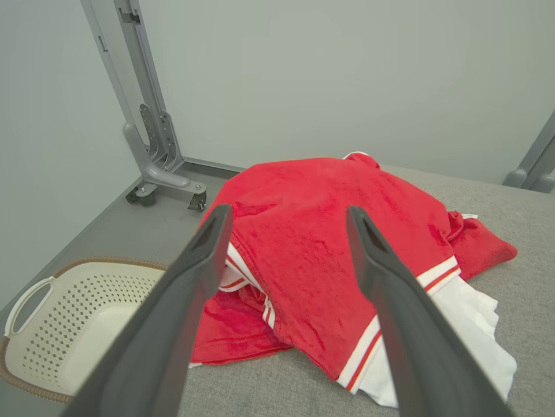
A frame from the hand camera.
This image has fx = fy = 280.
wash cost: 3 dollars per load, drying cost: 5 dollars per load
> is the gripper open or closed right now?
the gripper is open.
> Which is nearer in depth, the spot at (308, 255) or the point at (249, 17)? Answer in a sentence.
Between the spot at (308, 255) and the point at (249, 17), the one that comes first in depth is the spot at (308, 255).
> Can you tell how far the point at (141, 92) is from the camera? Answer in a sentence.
Measured from the camera, the point at (141, 92) is 0.836 m away.
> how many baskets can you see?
there is one basket.
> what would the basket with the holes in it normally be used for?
holding or carrying laundry
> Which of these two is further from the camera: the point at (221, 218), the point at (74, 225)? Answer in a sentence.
Depth comparison of the point at (221, 218) and the point at (74, 225): the farther is the point at (74, 225).
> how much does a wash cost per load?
3 dollars
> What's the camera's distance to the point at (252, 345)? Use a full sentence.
The distance from the camera to the point at (252, 345) comes out to 0.243 m.
